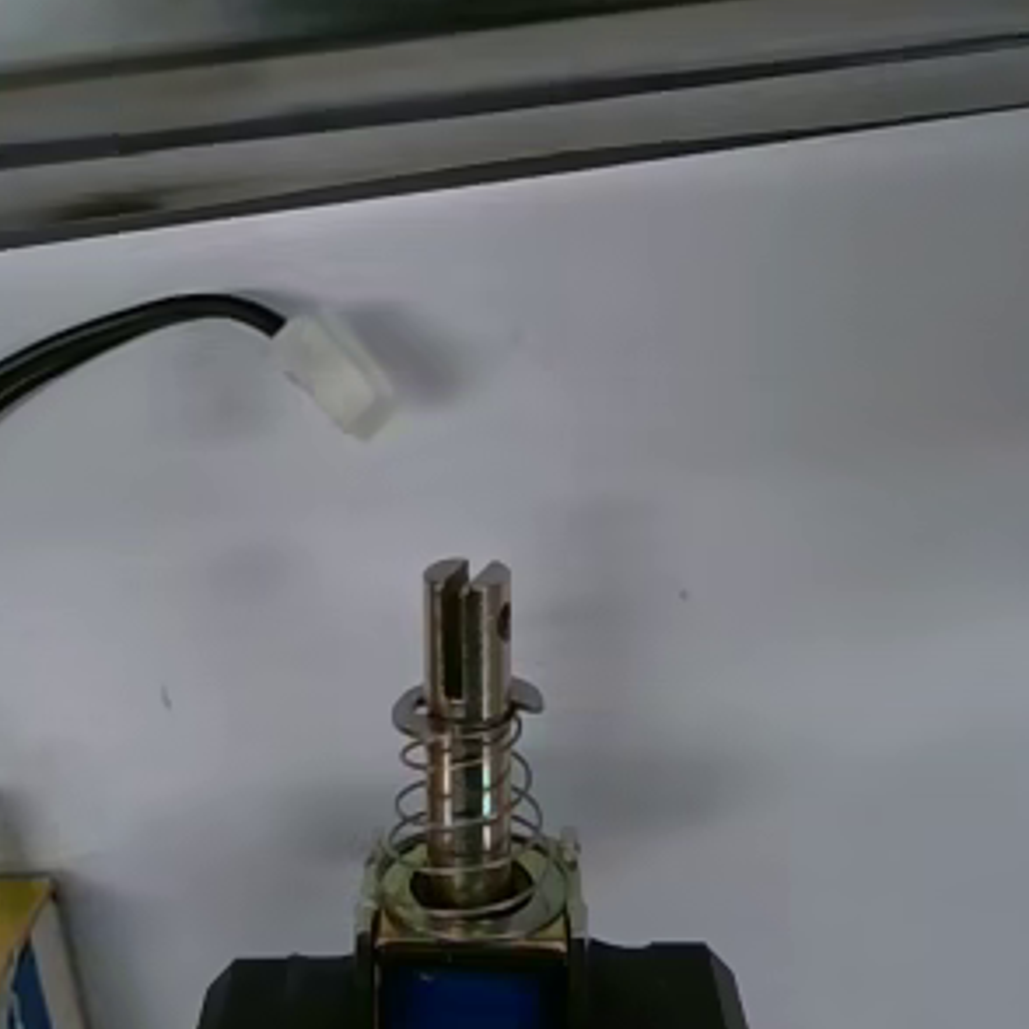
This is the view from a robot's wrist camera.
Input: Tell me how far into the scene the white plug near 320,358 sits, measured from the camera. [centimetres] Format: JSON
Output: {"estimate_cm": 10.5}
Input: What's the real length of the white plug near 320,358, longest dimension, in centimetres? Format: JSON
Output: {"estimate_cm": 1.0}
